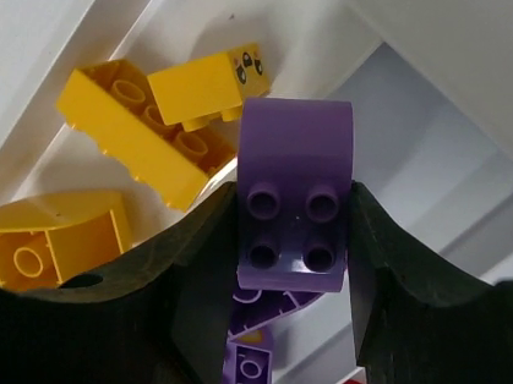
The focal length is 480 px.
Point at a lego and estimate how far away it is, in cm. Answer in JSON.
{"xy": [294, 176], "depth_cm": 13.2}
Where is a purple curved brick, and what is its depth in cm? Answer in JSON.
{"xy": [256, 306], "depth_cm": 17.4}
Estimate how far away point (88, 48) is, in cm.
18.2
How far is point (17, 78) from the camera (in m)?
0.218
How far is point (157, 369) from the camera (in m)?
0.069
